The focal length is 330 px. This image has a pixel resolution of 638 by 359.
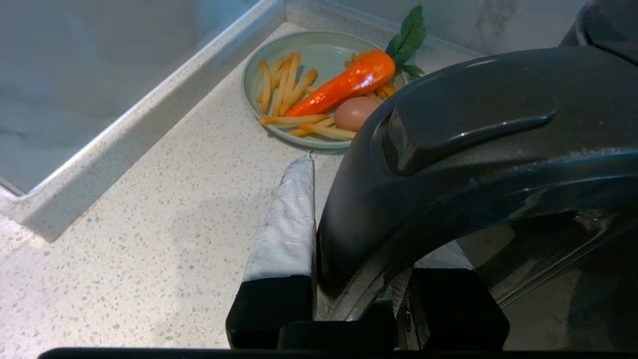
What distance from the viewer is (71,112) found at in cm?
27.6

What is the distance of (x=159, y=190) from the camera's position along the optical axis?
33.1 cm

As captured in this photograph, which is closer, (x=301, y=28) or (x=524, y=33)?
(x=524, y=33)

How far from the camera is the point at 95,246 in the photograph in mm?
294

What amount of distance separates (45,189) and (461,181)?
1.104 ft

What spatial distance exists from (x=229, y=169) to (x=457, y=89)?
0.306m

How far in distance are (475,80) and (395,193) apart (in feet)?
0.109

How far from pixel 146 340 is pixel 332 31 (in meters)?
0.417

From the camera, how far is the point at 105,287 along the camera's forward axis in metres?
0.274

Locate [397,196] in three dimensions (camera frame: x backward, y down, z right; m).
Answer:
(-0.076, 0.003, 0.018)

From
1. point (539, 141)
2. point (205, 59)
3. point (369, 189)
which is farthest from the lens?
point (205, 59)

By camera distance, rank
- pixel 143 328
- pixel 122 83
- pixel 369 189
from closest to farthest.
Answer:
pixel 369 189, pixel 143 328, pixel 122 83

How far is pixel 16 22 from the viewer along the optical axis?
0.715 feet

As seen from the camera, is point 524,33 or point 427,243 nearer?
point 427,243

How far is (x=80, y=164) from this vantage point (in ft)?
0.959

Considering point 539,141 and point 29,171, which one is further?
point 29,171

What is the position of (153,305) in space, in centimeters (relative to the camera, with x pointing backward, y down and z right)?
(-27.0, 10.3, -14.0)

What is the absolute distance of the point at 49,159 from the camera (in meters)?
0.275

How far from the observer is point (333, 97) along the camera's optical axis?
1.257 ft

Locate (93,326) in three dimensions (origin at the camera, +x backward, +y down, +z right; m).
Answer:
(-0.257, 0.115, -0.181)

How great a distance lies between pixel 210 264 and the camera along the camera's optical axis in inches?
11.60

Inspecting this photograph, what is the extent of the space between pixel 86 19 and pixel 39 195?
0.496 ft
